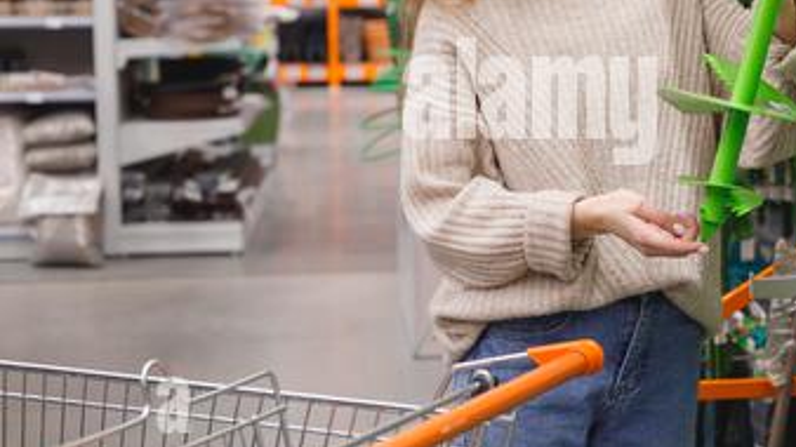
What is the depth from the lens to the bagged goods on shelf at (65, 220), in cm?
486.7
